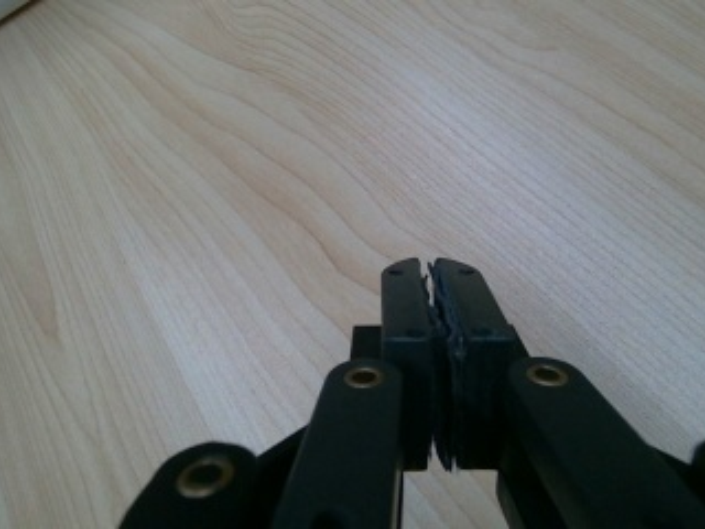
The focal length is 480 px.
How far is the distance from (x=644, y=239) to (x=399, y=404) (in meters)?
0.132

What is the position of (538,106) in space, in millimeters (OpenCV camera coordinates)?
(74, -63, 185)

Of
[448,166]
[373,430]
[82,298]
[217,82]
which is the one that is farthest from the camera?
[217,82]

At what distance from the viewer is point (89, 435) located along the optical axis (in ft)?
0.594

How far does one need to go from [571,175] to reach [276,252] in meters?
0.115

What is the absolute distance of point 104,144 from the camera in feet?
0.786

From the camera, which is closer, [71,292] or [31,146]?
[71,292]

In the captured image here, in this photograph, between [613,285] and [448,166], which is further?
[448,166]

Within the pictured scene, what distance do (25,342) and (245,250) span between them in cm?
10.0

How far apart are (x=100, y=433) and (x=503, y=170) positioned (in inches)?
6.98

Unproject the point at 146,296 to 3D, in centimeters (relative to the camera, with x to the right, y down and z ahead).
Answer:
(-8.2, 1.3, 19.8)

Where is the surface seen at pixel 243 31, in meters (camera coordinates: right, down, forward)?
(-0.055, -0.118, 0.247)

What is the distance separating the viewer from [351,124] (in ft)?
0.673

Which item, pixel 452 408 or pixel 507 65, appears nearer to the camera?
pixel 452 408

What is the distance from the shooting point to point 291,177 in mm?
202

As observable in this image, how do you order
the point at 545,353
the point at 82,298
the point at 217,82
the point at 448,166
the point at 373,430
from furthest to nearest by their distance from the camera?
the point at 217,82 > the point at 82,298 > the point at 448,166 > the point at 545,353 > the point at 373,430

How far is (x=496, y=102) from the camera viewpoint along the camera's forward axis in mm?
190

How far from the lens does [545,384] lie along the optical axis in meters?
0.066

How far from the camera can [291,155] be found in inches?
8.14

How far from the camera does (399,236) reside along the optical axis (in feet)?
0.586

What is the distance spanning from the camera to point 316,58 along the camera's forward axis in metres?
0.226

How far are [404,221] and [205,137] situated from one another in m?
0.105

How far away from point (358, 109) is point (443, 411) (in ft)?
0.518
